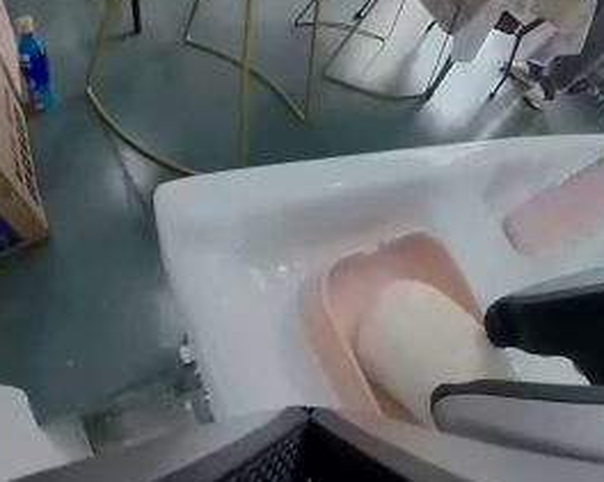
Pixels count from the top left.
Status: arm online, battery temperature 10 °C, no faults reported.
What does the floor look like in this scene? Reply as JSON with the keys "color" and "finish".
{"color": "grey-green", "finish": "smooth and slightly shiny"}
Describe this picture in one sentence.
A gripper reaches toward a white bar of soap in a pink dish inside a white basin, with a bottle, a cardboard box and metal furniture legs on the floor behind.
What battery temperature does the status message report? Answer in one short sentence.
The battery temperature is 10 °C.
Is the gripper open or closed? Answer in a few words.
Open, at least partly.
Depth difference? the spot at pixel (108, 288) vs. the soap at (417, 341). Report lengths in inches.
Approx. 17.4 in.
